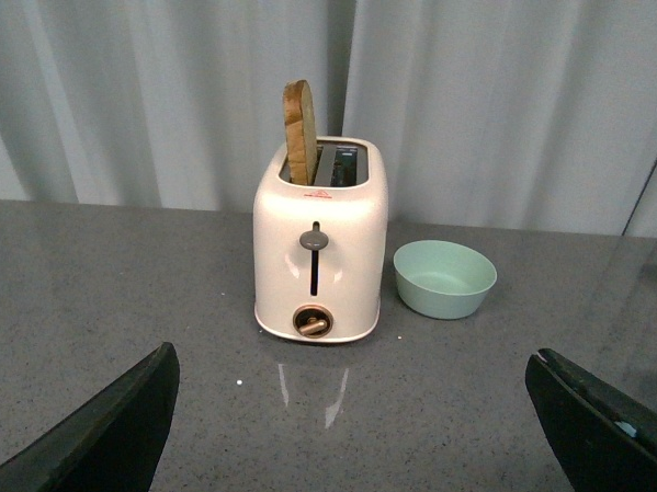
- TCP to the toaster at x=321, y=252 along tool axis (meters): 0.26
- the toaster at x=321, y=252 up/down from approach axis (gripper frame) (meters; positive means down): 0.11
